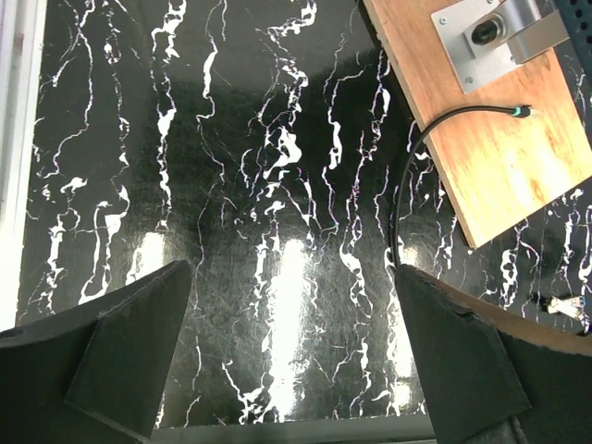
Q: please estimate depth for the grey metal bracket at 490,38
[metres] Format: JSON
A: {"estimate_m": 0.386}
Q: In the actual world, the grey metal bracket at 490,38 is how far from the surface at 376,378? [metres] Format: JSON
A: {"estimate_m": 0.396}
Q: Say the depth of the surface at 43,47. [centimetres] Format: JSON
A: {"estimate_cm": 32.5}
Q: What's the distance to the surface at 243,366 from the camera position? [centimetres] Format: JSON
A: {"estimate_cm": 37.1}
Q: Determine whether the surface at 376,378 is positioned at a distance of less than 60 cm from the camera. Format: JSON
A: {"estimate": true}
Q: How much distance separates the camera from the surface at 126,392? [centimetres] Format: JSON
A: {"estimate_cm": 9.4}
